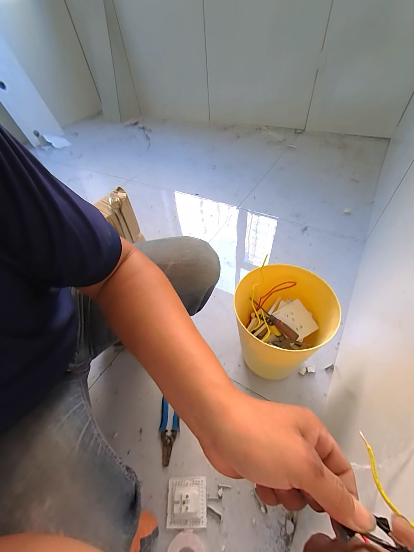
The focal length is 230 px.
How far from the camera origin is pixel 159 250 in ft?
1.448

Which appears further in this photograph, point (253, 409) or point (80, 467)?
point (80, 467)

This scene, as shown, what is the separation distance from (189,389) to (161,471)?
506 millimetres

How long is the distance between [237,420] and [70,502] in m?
0.234

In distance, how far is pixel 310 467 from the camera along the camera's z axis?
0.529ft

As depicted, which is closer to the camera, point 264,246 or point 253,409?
point 253,409

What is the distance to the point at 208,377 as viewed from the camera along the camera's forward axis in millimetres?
213

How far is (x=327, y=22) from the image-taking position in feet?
4.307

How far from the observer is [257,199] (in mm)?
1338

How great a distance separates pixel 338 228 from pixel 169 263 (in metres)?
0.957

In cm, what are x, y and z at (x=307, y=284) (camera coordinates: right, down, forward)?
(25.6, 2.3, 58.3)

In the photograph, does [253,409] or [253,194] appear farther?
[253,194]

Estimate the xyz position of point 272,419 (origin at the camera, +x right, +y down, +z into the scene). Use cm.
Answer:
(5.3, 11.6, 18.5)

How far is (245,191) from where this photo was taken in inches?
55.97

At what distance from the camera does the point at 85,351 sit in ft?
1.608

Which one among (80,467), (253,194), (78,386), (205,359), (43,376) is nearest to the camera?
(205,359)

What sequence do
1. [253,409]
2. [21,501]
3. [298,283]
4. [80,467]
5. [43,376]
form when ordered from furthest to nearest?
[298,283] > [43,376] > [80,467] > [21,501] > [253,409]

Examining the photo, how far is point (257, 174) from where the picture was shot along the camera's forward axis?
4.806 feet

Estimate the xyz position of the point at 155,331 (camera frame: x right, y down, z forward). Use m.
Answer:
(-0.056, 0.060, 0.250)

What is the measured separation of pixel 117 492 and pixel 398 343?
28.12 inches

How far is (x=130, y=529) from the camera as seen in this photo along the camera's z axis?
282mm

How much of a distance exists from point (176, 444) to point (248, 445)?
53.5 cm

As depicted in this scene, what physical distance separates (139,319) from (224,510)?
540 millimetres
